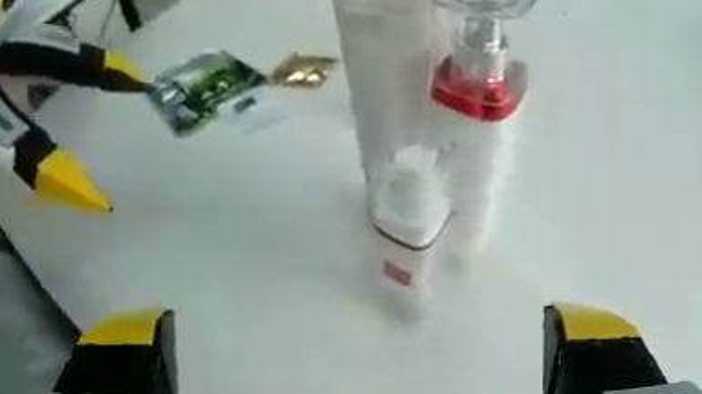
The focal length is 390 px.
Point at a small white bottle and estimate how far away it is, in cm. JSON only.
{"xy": [411, 206], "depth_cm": 14.8}
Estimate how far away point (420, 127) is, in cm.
20.7
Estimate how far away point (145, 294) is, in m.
0.236
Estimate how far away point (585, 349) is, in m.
0.078
